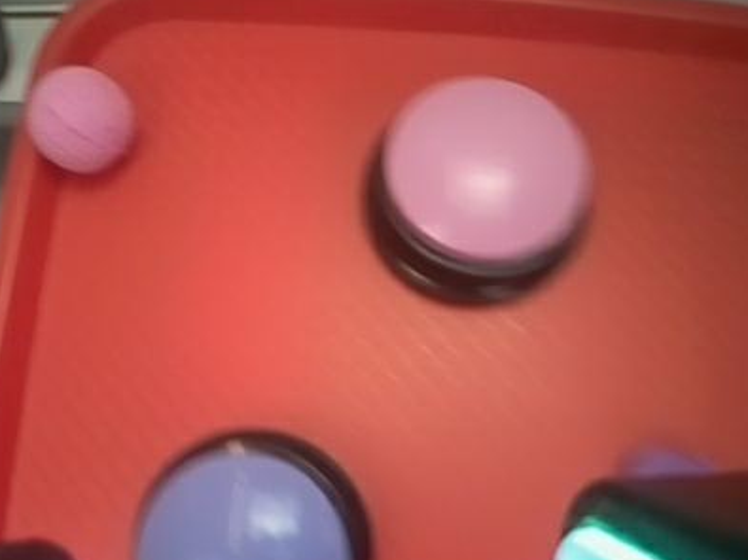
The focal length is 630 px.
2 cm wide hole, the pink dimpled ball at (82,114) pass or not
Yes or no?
no
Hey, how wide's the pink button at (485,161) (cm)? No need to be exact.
7 cm
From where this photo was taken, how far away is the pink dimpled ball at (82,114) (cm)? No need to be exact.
23 cm
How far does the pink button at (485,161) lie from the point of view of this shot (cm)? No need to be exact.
22 cm
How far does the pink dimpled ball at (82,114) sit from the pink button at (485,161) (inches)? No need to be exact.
6 in
